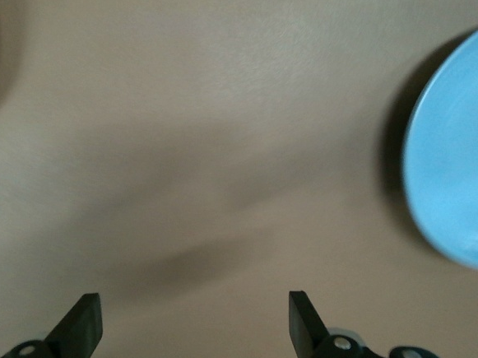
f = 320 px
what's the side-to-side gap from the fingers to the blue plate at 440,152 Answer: right by 0.189m
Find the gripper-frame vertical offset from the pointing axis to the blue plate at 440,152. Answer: up by 0.072m
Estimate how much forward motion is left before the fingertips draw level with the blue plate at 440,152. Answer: 0.093m
